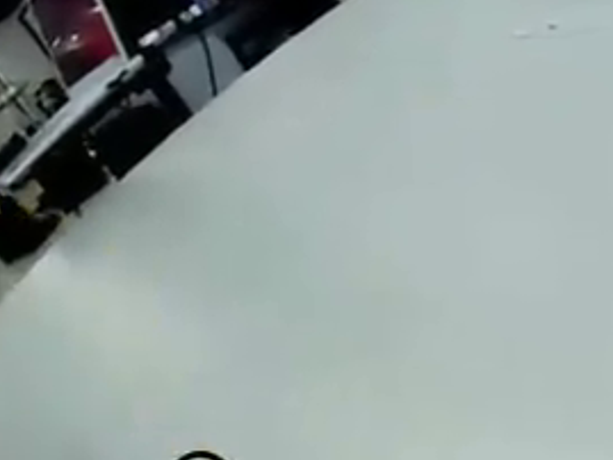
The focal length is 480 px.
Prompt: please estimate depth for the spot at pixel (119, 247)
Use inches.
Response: Estimated at 16.7 in.

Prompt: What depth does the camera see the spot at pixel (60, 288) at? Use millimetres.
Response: That's 423 mm.

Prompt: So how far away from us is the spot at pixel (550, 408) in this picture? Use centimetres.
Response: 14.5 cm, roughly.

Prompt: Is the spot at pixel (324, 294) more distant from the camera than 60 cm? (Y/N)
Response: N

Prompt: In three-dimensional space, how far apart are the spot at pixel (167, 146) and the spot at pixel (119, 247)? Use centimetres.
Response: Best guess: 23.4 cm.

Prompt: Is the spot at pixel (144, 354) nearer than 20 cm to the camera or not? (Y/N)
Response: N

